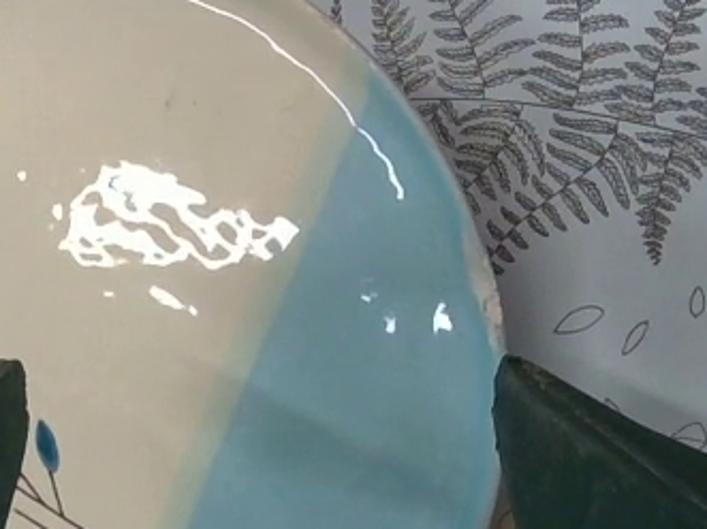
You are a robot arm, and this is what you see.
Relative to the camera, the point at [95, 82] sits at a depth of 19.4 cm.
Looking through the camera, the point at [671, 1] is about 19.5 cm away.
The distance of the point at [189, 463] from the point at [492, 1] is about 14.1 cm.
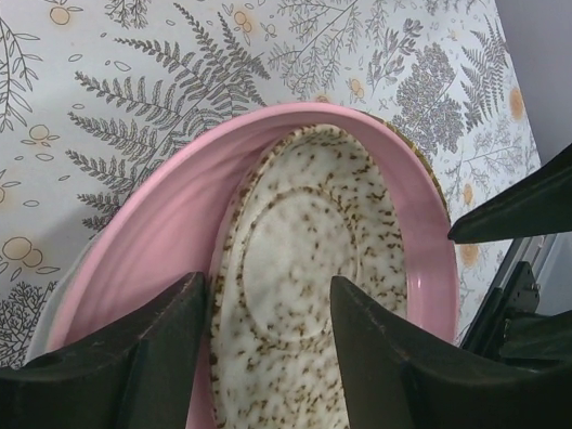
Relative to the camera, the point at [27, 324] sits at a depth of 17.8 cm.
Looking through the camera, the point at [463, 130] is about 44.5 cm away.
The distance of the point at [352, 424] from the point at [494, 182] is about 45.2 cm.
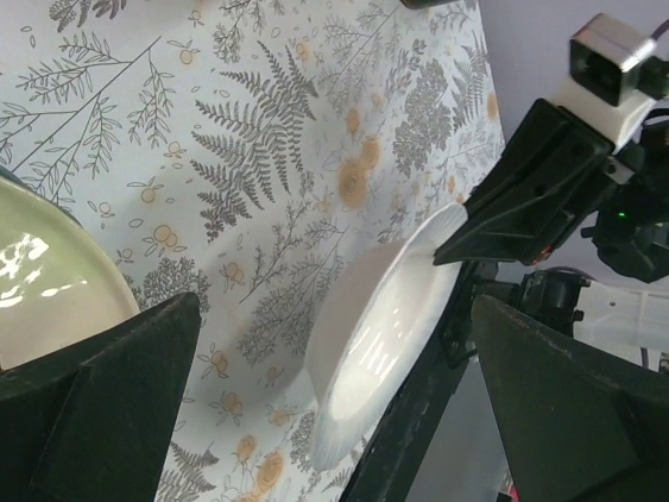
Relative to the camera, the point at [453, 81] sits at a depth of 57.2 cm.
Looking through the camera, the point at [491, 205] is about 30.6 cm away.
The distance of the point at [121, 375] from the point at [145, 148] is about 20.0 cm.
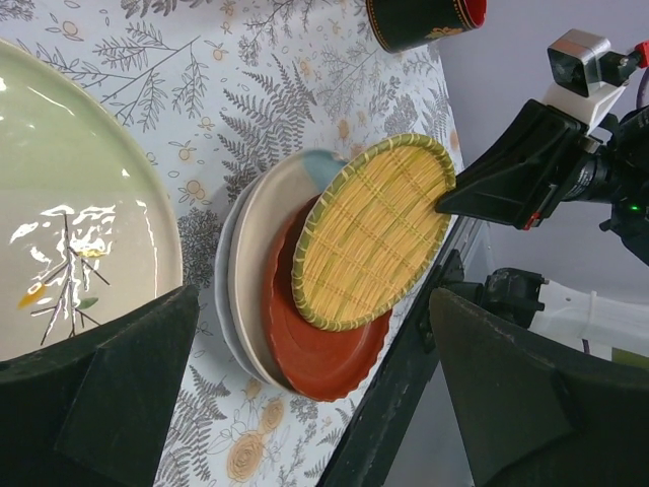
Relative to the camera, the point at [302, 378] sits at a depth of 30.7 cm.
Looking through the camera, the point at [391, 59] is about 53.1 cm away.
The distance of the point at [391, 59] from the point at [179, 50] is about 33.7 cm.
